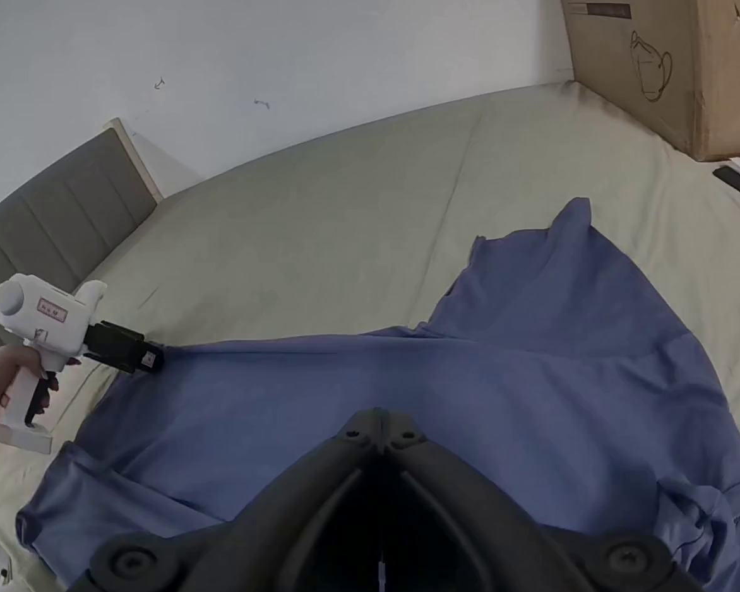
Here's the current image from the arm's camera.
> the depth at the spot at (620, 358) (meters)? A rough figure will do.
From where the picture was taken, the spot at (620, 358) is about 0.22 m away.
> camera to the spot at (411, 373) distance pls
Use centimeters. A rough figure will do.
Relative to the camera, the spot at (411, 373) sits at a depth of 28 cm.
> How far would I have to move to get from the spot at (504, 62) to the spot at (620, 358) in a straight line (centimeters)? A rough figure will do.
The estimated distance from the spot at (620, 358) to the spot at (504, 62) is 91 cm.
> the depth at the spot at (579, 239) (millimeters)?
The camera is separated from the spot at (579, 239) by 314 mm.
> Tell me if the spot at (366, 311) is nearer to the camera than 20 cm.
No
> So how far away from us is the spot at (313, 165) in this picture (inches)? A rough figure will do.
Relative to the camera, the spot at (313, 165) sits at a depth of 31 in.
